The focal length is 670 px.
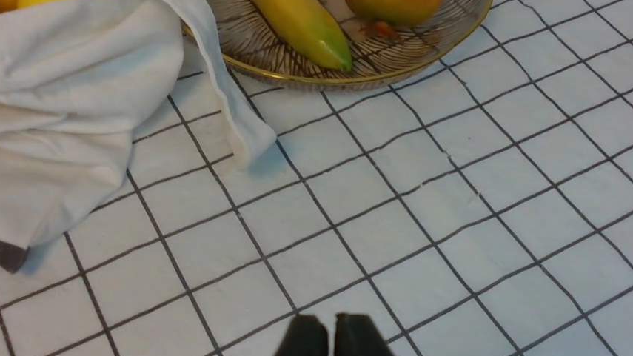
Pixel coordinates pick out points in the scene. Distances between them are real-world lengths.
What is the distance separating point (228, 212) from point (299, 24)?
14.2 centimetres

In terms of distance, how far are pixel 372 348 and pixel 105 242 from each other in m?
0.321

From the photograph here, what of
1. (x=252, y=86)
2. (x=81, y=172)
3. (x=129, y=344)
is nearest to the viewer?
(x=129, y=344)

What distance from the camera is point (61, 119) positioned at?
0.410m

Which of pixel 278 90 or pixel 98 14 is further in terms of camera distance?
pixel 278 90

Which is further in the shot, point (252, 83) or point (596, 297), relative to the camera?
point (252, 83)

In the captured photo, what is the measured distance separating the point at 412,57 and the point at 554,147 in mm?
114

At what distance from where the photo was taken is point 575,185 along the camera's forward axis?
1.415 feet

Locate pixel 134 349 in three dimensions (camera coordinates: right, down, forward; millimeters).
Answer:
(-97, 92, 355)

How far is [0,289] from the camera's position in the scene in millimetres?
372

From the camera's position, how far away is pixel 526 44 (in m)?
0.507

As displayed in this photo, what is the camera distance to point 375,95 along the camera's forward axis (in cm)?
46.8

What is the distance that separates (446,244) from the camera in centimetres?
40.1

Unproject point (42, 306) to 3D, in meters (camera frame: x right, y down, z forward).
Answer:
(-0.151, 0.071, 0.368)

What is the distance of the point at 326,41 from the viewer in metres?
0.454

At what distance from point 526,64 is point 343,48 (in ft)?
0.461

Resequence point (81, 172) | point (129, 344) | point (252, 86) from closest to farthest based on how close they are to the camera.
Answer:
point (129, 344), point (81, 172), point (252, 86)

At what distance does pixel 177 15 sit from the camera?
1.368 feet

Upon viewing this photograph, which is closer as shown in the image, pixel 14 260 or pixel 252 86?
pixel 14 260

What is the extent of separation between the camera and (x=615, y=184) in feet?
1.420

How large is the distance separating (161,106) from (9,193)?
0.114 metres

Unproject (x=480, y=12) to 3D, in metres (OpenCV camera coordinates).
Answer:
(0.116, -0.117, 0.477)

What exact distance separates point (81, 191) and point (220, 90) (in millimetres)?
107
